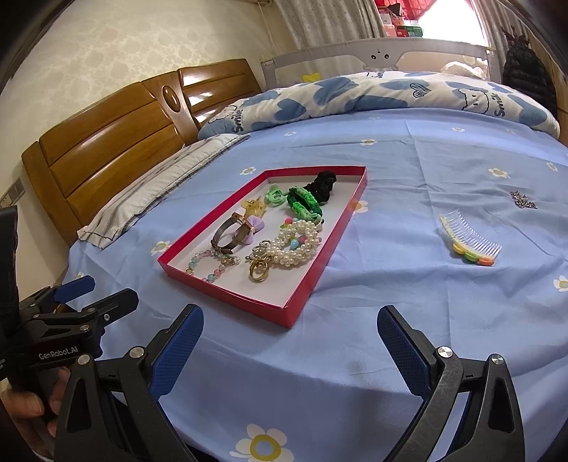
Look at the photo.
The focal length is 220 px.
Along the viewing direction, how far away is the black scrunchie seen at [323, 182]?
From the look of it, the black scrunchie seen at [323, 182] is 32.0 cm from the camera.
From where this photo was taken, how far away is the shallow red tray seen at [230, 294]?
From where the picture was taken, the shallow red tray seen at [230, 294] is about 18.3 cm away.
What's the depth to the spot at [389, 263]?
From where the picture was taken, the spot at [389, 263] is about 20.1 cm away.
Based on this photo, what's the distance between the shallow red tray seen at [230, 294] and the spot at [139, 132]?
As the crow flies, the shallow red tray seen at [230, 294] to the spot at [139, 132] is 112.2 cm.
